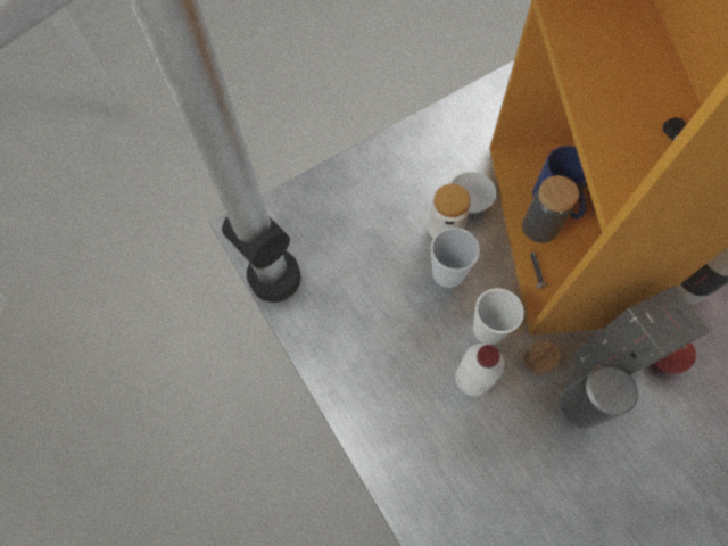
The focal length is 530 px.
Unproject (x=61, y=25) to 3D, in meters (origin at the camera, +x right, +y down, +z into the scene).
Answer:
(-1.051, -0.861, 1.839)

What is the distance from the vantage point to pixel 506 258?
0.905 metres

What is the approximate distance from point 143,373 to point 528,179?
4.647ft

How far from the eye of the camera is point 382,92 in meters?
2.254

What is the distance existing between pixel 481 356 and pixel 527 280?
0.227 meters

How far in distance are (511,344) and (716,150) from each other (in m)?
0.473

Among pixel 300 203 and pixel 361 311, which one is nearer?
pixel 361 311

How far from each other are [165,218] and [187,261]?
0.212 metres

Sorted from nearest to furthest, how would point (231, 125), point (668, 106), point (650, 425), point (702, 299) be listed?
point (231, 125), point (668, 106), point (650, 425), point (702, 299)

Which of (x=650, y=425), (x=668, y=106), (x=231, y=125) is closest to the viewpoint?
(x=231, y=125)

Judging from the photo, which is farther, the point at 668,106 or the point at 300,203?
the point at 300,203

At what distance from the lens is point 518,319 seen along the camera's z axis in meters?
0.779

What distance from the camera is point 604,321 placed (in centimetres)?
81.1

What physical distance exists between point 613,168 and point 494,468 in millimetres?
446

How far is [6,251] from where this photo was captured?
1989 mm

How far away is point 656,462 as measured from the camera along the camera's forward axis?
0.763 meters

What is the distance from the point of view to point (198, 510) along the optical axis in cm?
159.5

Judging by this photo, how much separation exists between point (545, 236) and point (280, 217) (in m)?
0.459

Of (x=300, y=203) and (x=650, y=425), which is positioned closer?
(x=650, y=425)

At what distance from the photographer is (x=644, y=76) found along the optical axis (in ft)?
2.095

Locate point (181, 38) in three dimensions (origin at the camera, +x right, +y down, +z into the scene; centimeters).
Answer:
(-14.8, -19.0, 42.8)

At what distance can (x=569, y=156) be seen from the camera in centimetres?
89.3

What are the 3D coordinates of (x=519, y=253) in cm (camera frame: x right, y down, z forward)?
(26.3, -3.4, 89.6)
